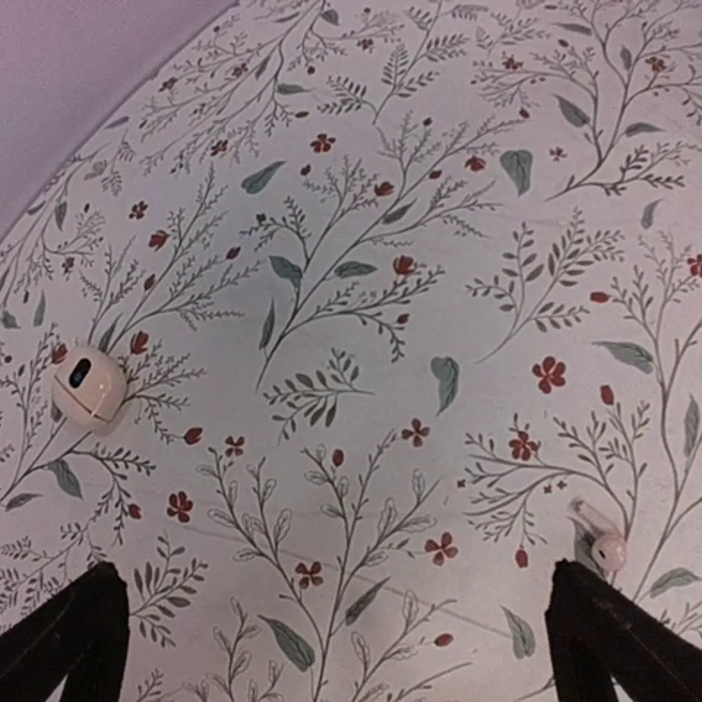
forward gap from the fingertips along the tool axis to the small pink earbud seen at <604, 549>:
6.4 centimeters
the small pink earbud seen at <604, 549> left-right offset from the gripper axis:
right: 11.5 centimeters
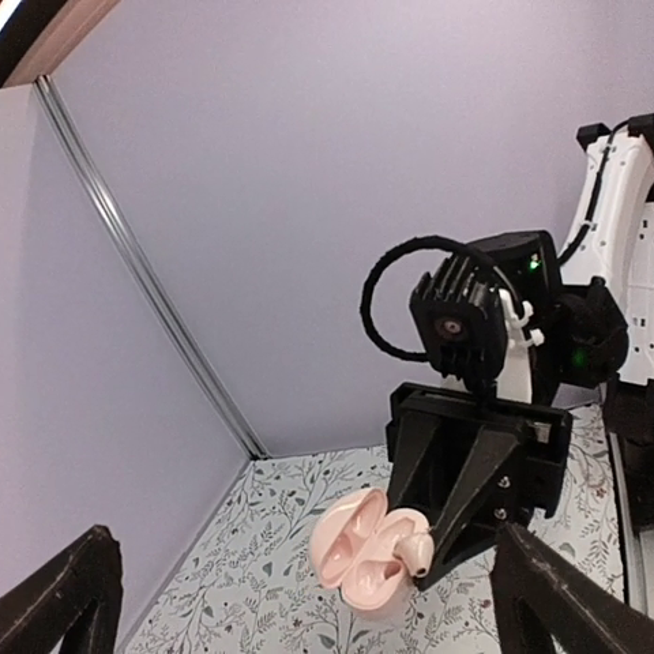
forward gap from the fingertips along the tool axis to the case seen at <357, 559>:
4.6 centimeters
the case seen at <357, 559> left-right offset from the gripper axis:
right: 2.0 centimeters
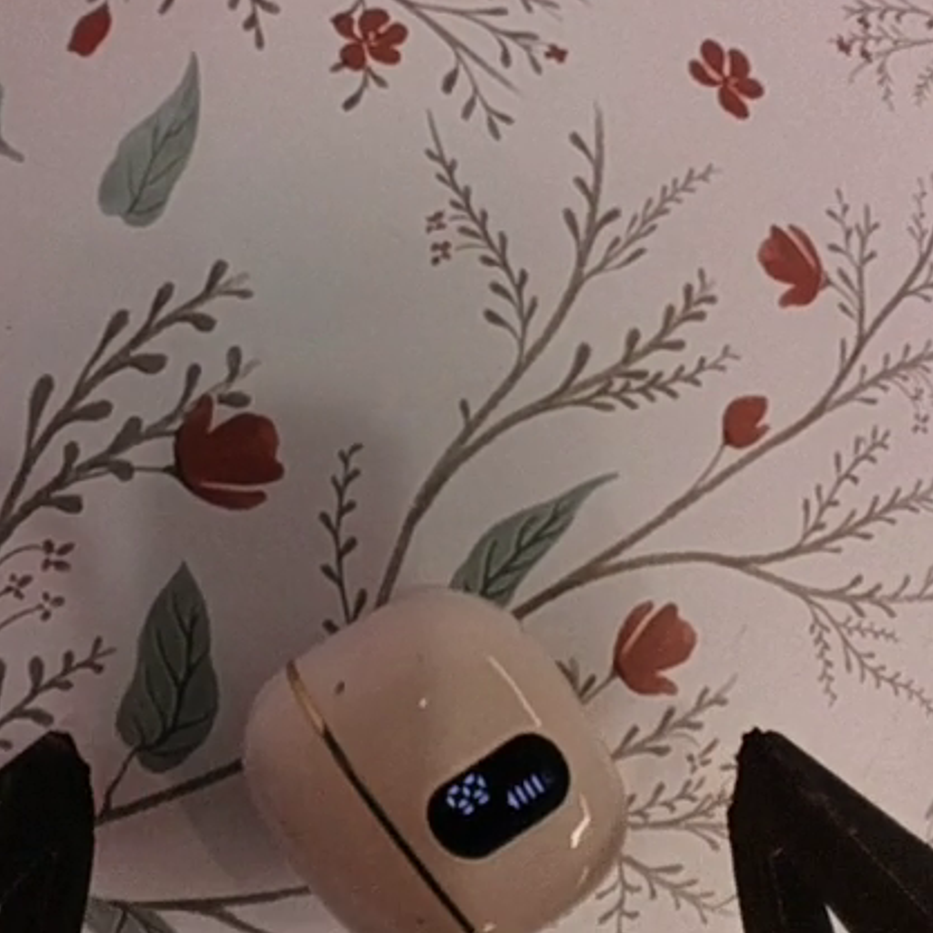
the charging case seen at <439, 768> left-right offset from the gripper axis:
right: 0.3 centimeters
